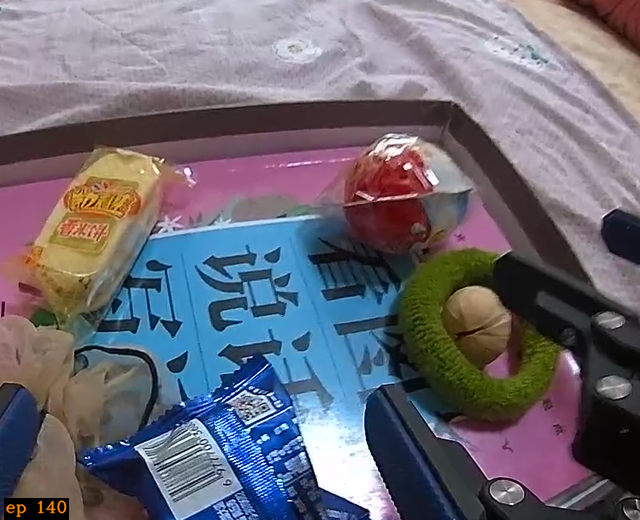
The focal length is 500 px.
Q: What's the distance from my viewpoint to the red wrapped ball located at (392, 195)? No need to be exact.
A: 0.21 metres
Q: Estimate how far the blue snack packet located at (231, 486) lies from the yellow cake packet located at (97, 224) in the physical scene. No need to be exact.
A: 0.12 metres
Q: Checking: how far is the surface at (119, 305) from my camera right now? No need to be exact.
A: 0.20 metres
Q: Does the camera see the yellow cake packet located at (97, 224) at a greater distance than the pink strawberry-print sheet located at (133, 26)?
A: no
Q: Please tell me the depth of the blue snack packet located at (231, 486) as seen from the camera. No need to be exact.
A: 0.13 metres
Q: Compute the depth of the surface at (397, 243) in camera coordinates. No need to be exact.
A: 0.22 metres
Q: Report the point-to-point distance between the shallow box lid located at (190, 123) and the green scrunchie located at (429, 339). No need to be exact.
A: 0.16 metres
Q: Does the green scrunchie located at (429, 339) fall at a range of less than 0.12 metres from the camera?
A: no
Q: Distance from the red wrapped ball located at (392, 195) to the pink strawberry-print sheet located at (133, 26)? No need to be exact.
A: 0.26 metres
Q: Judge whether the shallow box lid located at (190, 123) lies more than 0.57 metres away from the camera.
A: no
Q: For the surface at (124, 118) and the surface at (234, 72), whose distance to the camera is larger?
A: the surface at (234, 72)
